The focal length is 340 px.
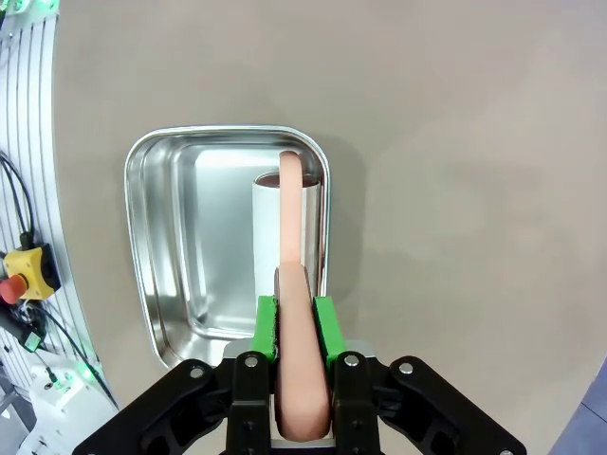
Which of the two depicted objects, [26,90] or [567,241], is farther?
[26,90]

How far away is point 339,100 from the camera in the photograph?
0.224 m

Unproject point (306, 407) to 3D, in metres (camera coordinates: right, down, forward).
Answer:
(0.001, 0.052, 0.095)

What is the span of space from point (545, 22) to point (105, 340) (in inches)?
19.84

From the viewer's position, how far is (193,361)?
10.1 cm

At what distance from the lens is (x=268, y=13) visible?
208 mm

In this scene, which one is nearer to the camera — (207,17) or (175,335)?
(207,17)

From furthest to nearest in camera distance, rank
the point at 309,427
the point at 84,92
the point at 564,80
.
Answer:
the point at 84,92 → the point at 564,80 → the point at 309,427

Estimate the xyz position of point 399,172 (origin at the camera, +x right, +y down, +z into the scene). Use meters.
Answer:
(0.068, -0.043, 0.237)

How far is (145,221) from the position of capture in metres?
0.218

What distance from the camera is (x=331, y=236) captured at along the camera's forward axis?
255mm

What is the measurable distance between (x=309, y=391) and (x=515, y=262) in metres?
0.233

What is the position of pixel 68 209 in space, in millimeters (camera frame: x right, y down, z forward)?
(-217, -22, 265)

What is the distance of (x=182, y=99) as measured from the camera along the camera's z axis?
0.757 ft

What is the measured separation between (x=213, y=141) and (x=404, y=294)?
18.6cm

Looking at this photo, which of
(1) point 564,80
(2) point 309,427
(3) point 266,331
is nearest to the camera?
(2) point 309,427

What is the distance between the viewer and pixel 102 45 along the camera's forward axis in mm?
218

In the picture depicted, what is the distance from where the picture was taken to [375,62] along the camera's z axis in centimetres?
21.4

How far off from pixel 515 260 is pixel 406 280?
0.320ft

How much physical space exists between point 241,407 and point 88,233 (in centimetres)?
26.4

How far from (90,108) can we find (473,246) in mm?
333

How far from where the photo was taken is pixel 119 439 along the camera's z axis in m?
0.067
